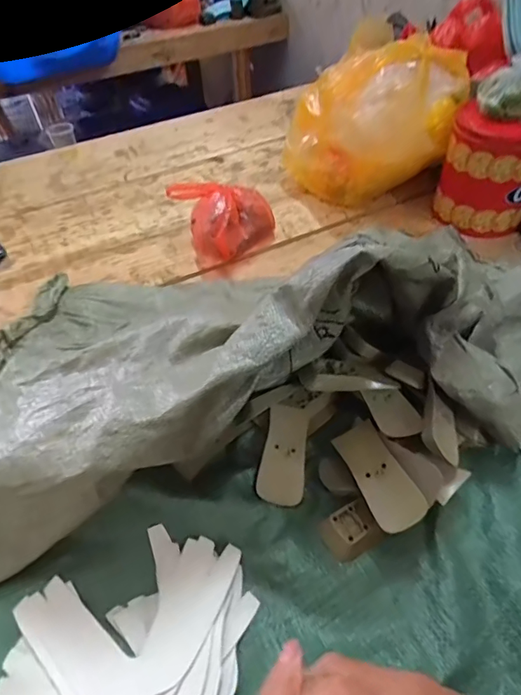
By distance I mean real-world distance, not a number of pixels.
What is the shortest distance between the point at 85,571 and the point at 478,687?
0.344m

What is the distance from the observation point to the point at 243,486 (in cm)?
44.1

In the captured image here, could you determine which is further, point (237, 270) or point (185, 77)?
point (185, 77)

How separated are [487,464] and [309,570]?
219 mm

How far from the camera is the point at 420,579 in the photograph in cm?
41.0

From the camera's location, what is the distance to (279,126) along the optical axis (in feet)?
3.592

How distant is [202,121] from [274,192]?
369 mm

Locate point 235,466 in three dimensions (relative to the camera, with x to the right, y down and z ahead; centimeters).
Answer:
(-2.6, 12.3, 46.6)

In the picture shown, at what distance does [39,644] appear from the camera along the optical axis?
1.231 feet

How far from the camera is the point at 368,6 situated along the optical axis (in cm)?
130.2

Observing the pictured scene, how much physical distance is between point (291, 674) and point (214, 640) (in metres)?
0.149

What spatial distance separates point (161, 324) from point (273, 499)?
0.703 feet

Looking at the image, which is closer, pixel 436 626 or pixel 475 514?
pixel 436 626

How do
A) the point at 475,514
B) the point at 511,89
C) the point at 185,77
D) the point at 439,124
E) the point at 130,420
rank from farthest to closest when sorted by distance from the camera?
the point at 185,77 → the point at 439,124 → the point at 511,89 → the point at 475,514 → the point at 130,420

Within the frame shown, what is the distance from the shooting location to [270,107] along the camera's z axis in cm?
115.3

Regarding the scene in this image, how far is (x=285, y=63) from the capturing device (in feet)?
5.622

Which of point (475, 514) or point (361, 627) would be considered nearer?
point (361, 627)

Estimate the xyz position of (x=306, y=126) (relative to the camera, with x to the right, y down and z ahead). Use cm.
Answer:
(8.2, -39.5, 80.2)

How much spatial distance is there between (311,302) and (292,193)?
0.568 m

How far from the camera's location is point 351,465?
447mm

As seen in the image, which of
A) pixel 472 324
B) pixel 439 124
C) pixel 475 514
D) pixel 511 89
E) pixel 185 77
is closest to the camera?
pixel 475 514

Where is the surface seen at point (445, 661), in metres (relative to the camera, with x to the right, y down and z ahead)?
(0.148, 0.252, 0.361)

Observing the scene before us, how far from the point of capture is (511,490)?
0.452 meters
